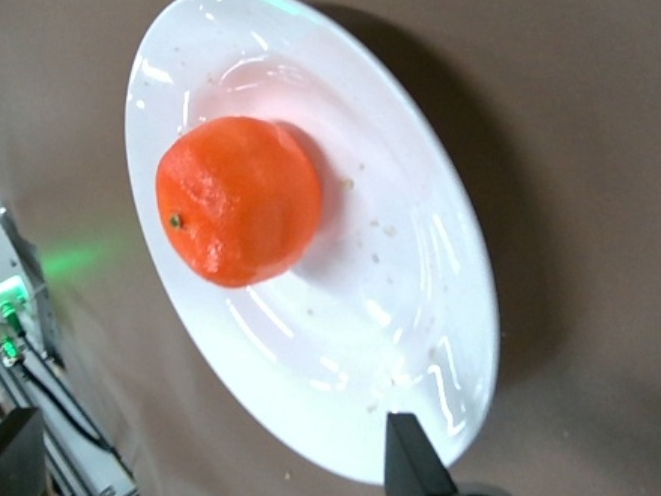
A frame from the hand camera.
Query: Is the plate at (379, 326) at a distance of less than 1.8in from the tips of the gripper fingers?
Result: no
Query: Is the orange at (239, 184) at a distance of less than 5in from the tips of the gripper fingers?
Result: yes
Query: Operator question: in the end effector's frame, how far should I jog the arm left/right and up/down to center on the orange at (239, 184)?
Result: right: 0.2in / up: 2.5in
